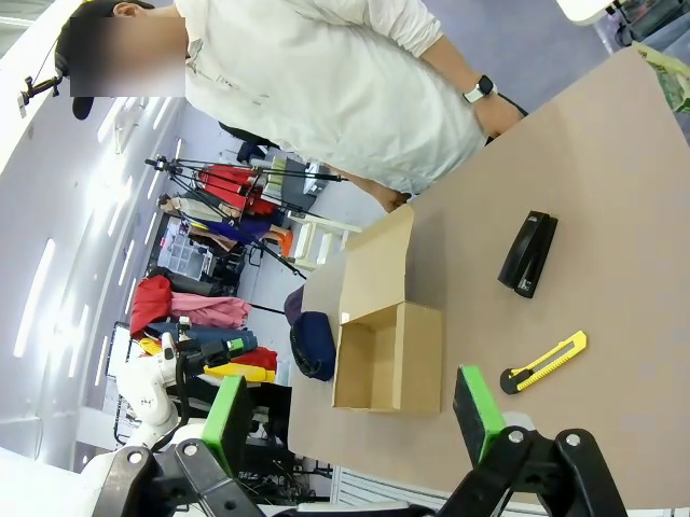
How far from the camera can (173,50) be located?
0.554m

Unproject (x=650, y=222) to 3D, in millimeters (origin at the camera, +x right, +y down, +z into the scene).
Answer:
(356, -51, 358)

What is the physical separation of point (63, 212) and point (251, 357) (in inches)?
104.15

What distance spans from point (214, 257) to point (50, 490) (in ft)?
18.816

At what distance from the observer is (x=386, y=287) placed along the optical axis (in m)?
0.709

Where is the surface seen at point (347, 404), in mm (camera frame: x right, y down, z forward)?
(3, 290, 785)

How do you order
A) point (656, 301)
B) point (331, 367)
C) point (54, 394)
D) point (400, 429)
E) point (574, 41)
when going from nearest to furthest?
point (656, 301)
point (400, 429)
point (331, 367)
point (574, 41)
point (54, 394)

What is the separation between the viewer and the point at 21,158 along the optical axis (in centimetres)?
201.0

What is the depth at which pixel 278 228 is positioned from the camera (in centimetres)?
463.6

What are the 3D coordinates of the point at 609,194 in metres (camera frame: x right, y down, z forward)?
(0.340, -0.093, 0.419)

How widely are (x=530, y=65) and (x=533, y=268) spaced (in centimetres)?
158.9

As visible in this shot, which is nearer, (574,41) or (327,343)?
(327,343)

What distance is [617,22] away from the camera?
0.944m

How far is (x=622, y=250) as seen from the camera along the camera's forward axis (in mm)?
389

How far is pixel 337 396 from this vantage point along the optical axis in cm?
78.4

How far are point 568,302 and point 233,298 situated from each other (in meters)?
2.120

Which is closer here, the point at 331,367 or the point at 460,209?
the point at 460,209

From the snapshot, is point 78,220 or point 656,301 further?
point 78,220

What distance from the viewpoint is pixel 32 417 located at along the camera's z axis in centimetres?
282.8

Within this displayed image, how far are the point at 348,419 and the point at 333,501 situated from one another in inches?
16.06

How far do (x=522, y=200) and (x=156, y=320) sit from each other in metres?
2.048

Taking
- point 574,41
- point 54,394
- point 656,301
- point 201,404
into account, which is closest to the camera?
point 656,301

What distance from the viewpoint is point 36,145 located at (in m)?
2.188
